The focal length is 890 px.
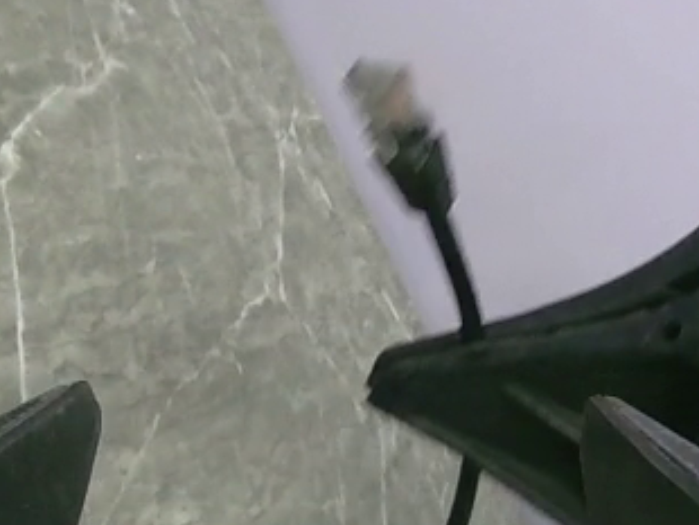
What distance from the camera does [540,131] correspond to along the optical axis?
76.9 cm

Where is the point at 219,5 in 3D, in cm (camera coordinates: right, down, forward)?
(-11.1, -22.1, 77.4)

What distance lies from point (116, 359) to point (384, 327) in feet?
0.950

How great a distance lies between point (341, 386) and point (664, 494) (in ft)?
1.805

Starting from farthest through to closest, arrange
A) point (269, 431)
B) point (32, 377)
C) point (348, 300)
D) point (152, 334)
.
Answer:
point (348, 300) > point (269, 431) > point (152, 334) > point (32, 377)

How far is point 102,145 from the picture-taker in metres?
0.567

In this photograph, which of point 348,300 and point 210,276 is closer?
point 210,276

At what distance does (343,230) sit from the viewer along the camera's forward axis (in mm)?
758

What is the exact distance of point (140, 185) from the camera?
0.577 metres

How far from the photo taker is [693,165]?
0.708m

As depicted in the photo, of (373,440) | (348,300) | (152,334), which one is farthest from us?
(348,300)

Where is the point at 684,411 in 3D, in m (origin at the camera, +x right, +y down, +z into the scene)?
(0.088, 0.039, 0.227)

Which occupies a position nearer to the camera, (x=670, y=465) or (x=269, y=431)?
(x=670, y=465)

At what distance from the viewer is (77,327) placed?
47.9 cm

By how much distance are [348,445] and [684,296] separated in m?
0.410

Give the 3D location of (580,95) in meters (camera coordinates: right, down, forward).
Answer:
(0.196, -0.141, 0.750)

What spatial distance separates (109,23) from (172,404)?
0.957 ft

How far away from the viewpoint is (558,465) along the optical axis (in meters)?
0.240

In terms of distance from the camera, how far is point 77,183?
0.533 meters

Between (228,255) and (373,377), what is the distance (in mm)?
381

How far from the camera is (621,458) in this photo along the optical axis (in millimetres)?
119

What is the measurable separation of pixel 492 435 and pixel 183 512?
281 mm

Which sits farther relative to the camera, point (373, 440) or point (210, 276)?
point (373, 440)
